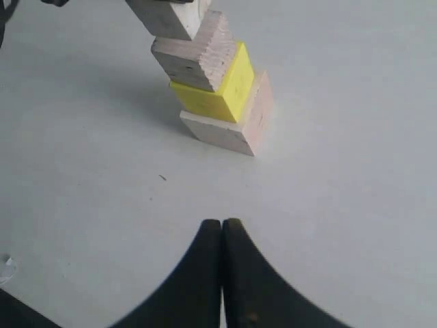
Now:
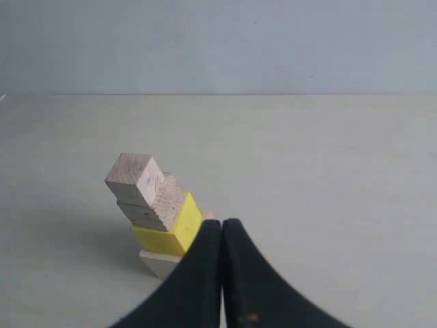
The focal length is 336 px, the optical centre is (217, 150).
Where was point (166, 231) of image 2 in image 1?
[212, 91]
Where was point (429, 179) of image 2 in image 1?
out of view
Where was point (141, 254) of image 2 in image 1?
[182, 115]
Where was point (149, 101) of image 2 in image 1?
out of view
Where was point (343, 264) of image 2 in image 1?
[422, 144]
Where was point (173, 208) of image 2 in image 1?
[222, 63]
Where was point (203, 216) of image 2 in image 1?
[255, 77]
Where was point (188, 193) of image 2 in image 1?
[242, 45]
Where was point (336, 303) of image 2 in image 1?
[405, 186]
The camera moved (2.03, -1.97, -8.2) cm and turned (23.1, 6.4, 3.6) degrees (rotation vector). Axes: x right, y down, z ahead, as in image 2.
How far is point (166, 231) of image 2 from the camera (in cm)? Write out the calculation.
In image 1: (212, 91)
Lens distortion: small
Without the rotation = (212, 91) rotated by (-23.1, -6.4, -3.6) degrees = (174, 230)
Parallax in x = 174 - 166 = 8 px, too small to triangulate
Depth by eye ≈ 38.3 cm
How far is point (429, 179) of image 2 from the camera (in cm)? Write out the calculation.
In image 1: out of view, so can't triangulate
Depth by eye ≈ 51.1 cm
